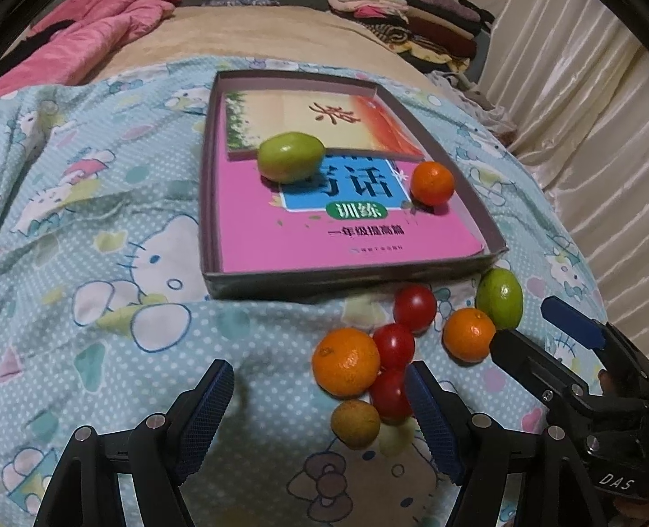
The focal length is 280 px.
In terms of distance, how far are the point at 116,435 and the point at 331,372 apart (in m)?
0.106

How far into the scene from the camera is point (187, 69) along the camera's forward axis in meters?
0.307

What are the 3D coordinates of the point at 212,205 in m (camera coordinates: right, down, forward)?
(-0.079, -0.043, 0.185)

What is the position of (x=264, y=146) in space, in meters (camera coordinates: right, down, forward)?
(-0.044, -0.087, 0.191)

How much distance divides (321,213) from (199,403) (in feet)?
0.516

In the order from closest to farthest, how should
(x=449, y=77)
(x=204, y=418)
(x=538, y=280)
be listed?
(x=204, y=418)
(x=538, y=280)
(x=449, y=77)

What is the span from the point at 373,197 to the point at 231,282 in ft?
0.479

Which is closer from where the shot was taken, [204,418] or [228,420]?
[204,418]

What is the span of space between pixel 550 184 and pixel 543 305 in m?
1.438

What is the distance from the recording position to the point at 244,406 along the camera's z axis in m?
0.124

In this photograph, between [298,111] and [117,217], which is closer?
[117,217]

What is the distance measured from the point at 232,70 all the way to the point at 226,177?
0.196m

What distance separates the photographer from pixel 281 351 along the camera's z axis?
145 millimetres

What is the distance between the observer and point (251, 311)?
0.470 feet

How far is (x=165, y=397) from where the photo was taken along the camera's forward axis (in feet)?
0.334

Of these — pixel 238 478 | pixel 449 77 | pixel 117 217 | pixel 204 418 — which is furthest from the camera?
pixel 449 77

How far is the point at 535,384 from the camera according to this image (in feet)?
0.270

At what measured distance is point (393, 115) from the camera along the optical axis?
0.323 metres

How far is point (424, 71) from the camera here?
1264mm

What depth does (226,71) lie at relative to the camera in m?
0.275

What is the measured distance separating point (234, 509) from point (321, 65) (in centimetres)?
56.3

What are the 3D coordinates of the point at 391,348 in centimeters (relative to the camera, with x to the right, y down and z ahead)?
(4.0, 4.9, 15.5)

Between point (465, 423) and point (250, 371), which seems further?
point (250, 371)
